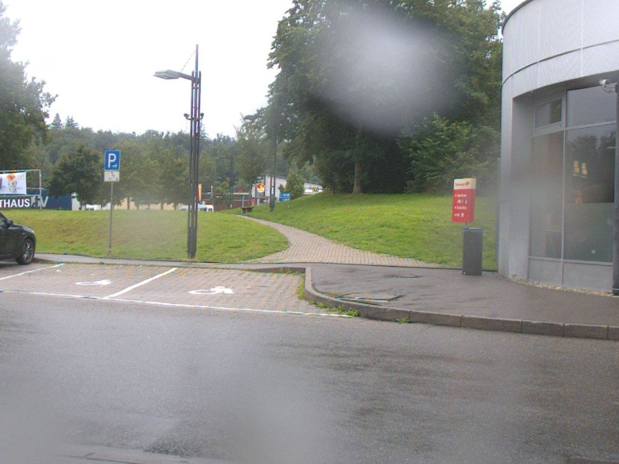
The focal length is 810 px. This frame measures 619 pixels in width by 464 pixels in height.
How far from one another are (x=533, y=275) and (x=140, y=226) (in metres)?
15.7

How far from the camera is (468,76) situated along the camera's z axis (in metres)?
42.6

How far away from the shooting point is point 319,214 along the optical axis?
3786cm

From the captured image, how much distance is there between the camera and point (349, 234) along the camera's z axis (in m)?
28.3

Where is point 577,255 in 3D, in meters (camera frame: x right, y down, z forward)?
(5.02, 0.41, 15.51)

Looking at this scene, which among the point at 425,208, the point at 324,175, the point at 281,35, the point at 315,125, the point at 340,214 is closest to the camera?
the point at 425,208

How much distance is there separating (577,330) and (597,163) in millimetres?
13218

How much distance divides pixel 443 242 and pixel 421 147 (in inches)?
611

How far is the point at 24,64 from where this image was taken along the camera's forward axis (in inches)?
2414

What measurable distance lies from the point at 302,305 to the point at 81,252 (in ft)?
45.5

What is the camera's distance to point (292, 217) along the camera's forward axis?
39.6m

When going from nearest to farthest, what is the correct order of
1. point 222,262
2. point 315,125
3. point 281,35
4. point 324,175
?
1. point 222,262
2. point 281,35
3. point 315,125
4. point 324,175

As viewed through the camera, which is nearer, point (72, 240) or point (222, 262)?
point (222, 262)

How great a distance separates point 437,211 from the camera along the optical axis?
32633mm

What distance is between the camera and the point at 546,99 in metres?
16.7

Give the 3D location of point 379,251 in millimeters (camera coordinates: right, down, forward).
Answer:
(1983, 532, 23330)

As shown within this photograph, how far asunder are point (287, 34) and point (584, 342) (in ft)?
110

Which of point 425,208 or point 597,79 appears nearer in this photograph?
point 597,79

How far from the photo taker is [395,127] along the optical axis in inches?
1881

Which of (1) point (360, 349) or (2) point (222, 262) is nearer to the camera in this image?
(1) point (360, 349)

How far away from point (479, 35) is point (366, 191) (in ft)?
40.4

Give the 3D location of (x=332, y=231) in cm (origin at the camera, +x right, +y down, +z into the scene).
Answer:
(84, -4, 3009)

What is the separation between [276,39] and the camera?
43.6 metres
